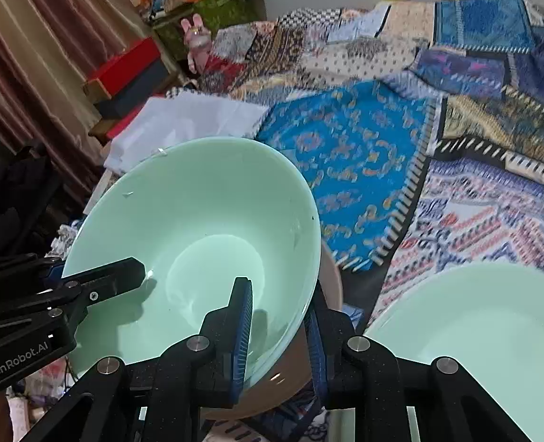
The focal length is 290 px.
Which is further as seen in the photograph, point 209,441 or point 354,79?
point 354,79

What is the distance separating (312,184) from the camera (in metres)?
0.284

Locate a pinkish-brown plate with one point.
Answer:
(281, 372)

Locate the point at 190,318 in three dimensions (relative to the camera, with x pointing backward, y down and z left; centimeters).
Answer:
(-15.1, 5.4, 4.5)

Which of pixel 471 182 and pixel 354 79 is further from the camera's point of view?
pixel 354 79

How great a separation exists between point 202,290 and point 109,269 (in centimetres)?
5.4

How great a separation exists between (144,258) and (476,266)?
0.703 feet

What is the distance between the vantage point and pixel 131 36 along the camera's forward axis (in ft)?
4.142

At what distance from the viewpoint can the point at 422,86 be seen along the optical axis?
1.099 ft

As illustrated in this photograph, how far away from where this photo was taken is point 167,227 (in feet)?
0.578

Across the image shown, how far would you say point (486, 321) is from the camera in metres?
0.145

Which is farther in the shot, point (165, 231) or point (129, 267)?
point (165, 231)

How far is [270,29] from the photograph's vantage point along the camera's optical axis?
84.7cm

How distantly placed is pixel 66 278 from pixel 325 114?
12.46 inches

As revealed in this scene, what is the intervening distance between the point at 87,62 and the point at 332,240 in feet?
5.412

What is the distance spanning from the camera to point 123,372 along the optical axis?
6.5 centimetres

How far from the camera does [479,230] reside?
7.32 inches

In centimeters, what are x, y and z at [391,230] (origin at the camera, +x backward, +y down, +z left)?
(-23.1, 0.8, -10.0)
